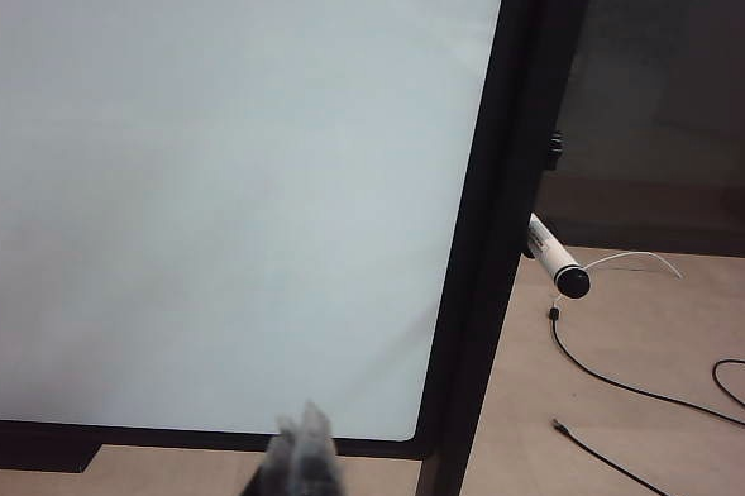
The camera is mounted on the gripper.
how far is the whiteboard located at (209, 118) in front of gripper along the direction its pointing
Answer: 213 mm.
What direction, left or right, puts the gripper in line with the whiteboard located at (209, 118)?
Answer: Left.
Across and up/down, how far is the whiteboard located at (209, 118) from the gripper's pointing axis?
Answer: Left: 68 mm / down: 28 mm.
